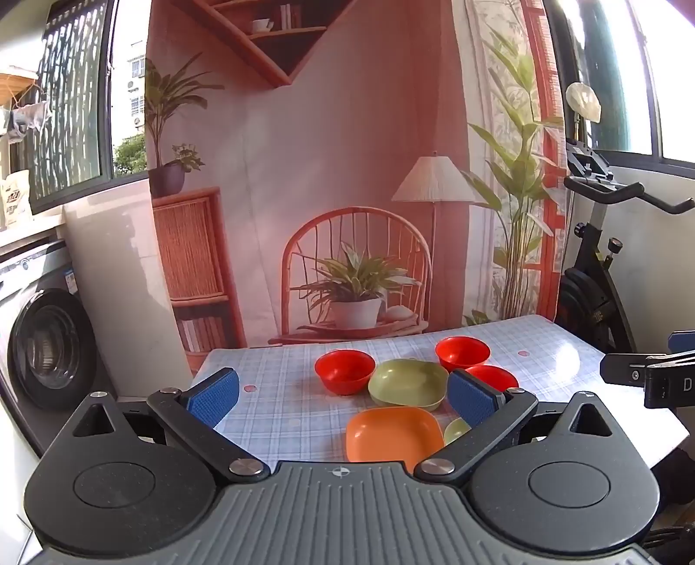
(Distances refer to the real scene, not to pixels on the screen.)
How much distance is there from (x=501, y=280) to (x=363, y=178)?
528mm

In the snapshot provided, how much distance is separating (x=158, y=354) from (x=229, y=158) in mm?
1009

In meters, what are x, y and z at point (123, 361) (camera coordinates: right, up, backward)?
(-1.057, -0.333, -1.300)

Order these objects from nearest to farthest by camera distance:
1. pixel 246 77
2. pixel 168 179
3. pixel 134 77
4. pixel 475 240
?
pixel 246 77 → pixel 168 179 → pixel 475 240 → pixel 134 77

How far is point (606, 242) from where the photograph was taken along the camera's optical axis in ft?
2.740

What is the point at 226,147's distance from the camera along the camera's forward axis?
0.716m

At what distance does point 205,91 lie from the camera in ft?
2.153

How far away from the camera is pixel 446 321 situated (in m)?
0.965

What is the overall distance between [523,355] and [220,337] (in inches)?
31.64

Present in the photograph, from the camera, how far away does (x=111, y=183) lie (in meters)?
1.061

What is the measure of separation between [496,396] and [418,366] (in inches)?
22.66

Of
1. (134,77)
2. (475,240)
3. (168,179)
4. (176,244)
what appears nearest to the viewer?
(168,179)

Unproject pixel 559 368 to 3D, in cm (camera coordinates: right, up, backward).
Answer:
(48.9, -16.8, -59.5)

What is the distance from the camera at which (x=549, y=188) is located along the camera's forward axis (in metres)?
0.828

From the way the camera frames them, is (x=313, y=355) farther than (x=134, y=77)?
No

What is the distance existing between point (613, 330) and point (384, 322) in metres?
0.791

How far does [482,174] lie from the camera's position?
800 mm

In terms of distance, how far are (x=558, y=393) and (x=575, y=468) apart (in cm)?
63.5

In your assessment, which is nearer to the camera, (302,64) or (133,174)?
(302,64)

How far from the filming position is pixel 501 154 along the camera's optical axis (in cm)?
78.2

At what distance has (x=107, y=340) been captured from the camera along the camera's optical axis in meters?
1.249

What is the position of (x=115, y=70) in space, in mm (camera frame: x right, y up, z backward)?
(-1042, 1030, -952)

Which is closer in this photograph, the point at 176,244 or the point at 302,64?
the point at 302,64
